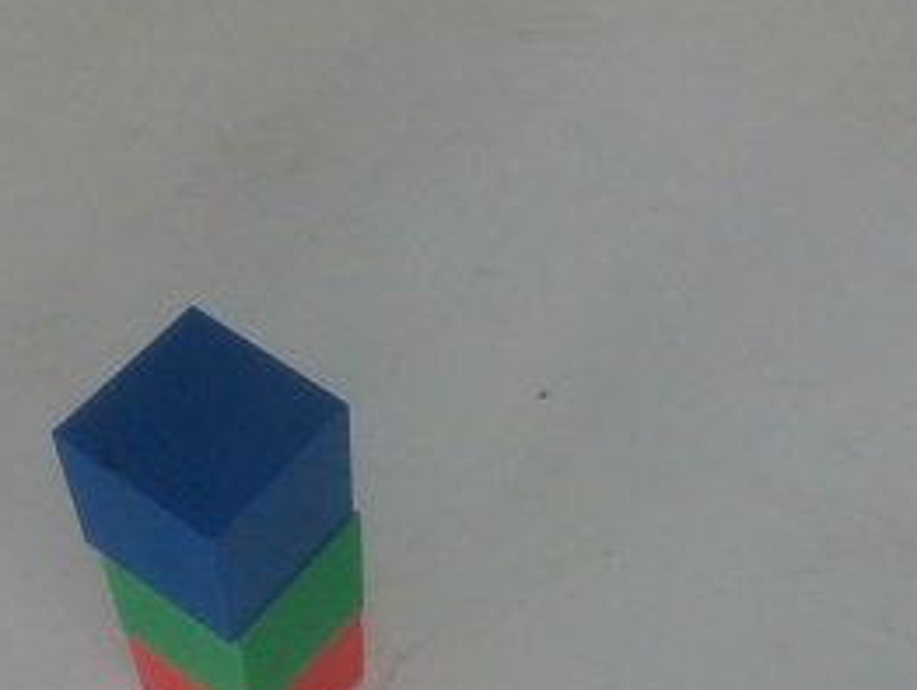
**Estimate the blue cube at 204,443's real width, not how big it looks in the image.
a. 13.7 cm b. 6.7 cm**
b.

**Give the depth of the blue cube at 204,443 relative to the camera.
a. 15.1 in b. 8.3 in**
a.

